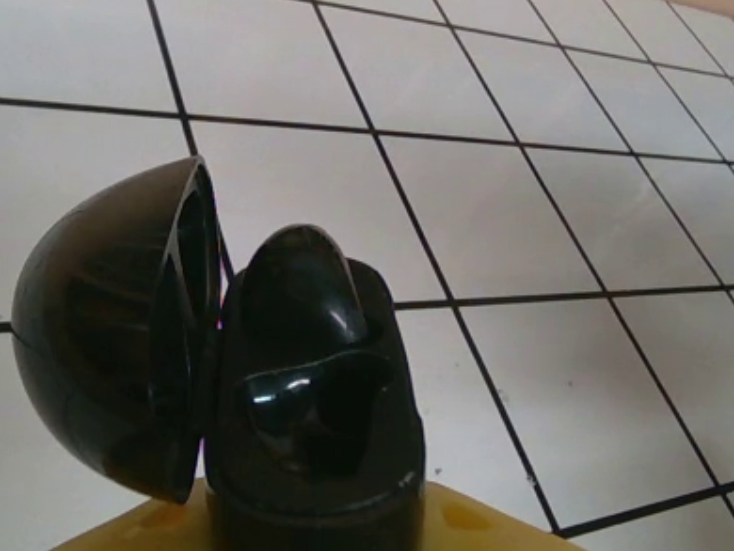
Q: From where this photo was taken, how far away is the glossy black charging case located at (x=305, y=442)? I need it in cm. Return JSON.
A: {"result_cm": 7.0}
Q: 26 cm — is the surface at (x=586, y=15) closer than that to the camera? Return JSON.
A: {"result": false}
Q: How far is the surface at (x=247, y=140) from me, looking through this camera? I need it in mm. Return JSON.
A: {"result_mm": 324}
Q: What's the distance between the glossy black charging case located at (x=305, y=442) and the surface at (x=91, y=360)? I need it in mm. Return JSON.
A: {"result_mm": 21}
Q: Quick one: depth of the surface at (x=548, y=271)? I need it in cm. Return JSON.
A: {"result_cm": 37.1}
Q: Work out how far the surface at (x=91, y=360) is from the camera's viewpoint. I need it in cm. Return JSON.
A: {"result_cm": 6.2}
